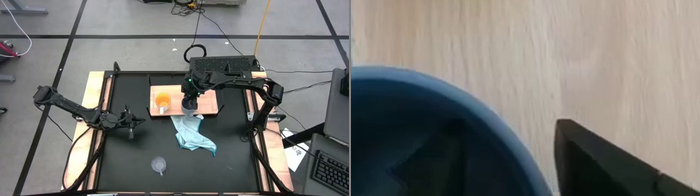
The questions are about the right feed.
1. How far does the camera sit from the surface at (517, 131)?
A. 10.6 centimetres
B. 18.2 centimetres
B. 18.2 centimetres
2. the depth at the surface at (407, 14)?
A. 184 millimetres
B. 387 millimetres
A. 184 millimetres
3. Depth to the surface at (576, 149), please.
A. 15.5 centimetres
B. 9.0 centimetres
B. 9.0 centimetres
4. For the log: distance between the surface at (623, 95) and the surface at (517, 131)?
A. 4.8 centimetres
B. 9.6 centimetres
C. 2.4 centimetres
A. 4.8 centimetres
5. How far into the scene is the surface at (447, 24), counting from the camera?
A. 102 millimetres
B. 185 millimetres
B. 185 millimetres
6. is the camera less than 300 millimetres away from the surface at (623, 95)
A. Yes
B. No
A. Yes
